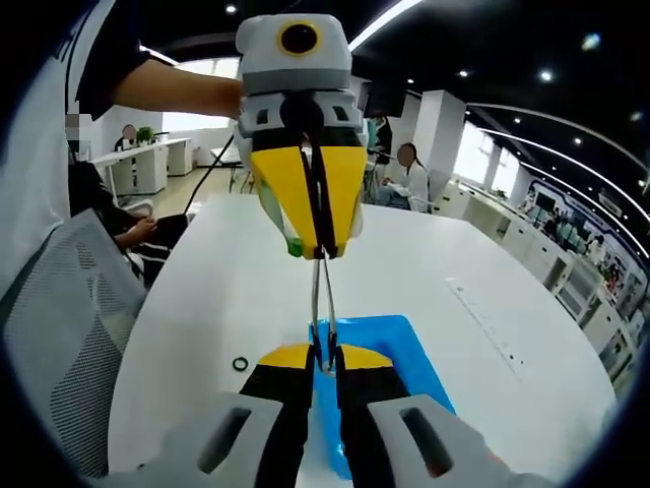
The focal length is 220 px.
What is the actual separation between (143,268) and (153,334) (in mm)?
538

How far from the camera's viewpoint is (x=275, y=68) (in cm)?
10.3

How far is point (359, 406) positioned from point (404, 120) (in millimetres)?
4946

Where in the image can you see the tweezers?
(322, 300)

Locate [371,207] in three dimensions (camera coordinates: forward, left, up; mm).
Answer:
(768, -162, 149)

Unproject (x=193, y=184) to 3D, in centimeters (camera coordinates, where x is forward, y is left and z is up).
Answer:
(282.5, 211.6, 101.5)

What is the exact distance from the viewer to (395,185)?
2.074m

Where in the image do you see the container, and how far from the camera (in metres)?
(396,351), 0.240 metres

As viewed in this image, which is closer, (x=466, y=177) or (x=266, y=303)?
(x=266, y=303)

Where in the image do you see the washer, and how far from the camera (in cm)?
(241, 364), 20.3 cm

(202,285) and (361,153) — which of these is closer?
(361,153)

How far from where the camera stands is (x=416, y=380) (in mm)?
193

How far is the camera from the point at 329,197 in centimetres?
8.7

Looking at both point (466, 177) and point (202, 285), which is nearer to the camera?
point (202, 285)

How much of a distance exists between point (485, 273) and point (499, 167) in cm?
611.7

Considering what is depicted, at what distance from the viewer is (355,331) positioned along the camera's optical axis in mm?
239

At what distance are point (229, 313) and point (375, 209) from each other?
629 mm

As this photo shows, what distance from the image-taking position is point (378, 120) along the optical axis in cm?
163.9

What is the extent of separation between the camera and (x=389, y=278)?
1.330ft

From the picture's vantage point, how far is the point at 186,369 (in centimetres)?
17.3
